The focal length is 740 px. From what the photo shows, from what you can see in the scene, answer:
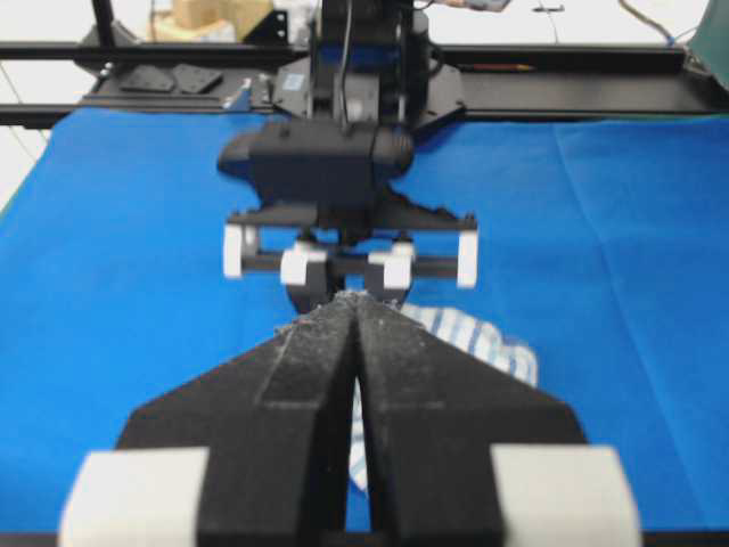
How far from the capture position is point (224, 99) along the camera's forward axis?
2.851 ft

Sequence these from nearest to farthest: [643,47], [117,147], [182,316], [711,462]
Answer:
[711,462] < [182,316] < [117,147] < [643,47]

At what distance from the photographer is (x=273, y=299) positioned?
1.908ft

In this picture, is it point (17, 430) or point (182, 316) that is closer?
point (17, 430)

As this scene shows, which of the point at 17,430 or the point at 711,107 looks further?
the point at 711,107

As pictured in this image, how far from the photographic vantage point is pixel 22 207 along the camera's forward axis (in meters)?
0.679

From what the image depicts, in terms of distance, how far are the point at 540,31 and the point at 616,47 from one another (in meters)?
0.260

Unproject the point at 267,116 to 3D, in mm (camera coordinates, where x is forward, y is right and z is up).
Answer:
(829, -104, 189)

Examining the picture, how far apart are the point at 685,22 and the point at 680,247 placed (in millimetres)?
793

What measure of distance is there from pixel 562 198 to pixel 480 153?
110 mm

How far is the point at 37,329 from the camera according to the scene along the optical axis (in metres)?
0.552

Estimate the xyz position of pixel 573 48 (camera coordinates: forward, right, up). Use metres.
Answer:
(0.994, 0.287, 0.319)

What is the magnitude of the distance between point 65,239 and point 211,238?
4.94 inches

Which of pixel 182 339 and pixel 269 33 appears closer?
pixel 182 339

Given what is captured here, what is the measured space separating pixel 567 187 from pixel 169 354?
1.358 feet

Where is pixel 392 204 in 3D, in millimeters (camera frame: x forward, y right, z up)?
(449, 20, 49)

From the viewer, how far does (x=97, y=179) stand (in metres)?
0.718

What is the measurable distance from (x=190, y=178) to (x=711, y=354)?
48.5 centimetres

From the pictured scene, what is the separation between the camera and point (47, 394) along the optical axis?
0.502m

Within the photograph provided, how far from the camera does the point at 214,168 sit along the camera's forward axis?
739 mm

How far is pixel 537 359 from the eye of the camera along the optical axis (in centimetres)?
53.3

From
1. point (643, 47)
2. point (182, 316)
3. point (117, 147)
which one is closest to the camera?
point (182, 316)

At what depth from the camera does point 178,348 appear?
0.538 metres
